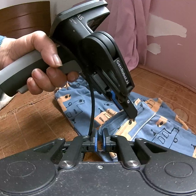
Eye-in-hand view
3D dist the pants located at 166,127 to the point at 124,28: 48.7 cm
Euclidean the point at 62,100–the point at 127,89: 19.0 cm
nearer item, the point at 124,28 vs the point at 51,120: the point at 51,120
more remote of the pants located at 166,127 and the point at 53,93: the point at 53,93
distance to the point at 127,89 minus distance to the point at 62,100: -14.2 cm
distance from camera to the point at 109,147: 9.0 cm
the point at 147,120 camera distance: 20.7 cm
